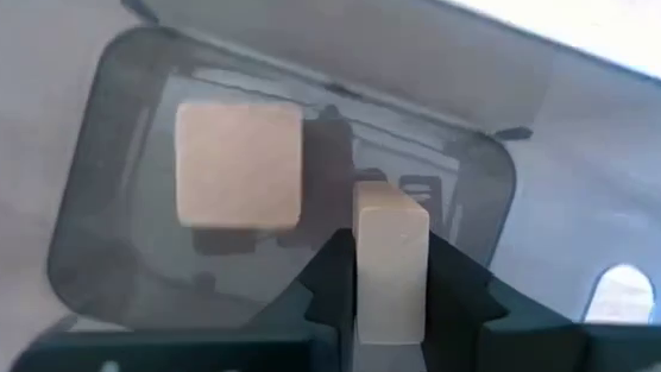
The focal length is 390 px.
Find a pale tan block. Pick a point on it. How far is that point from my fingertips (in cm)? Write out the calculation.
Where the fingertips would meet: pixel (379, 248), depth ~ 10.9 cm
Pale tan block: pixel (237, 138), depth ~ 8.9 cm
Ahead = object depth - fingertip depth = 8.9 - 10.9 = -2.0 cm
Right of the fingertips ~ -3.5 cm
Down from the fingertips ~ -2.9 cm
Distance = sqrt(ahead**2 + right**2 + down**2) = sqrt((-2.0)**2 + (-3.5)**2 + (-2.9)**2) = 5.0 cm
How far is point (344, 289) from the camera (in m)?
0.07
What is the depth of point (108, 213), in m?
0.14
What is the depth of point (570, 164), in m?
0.16
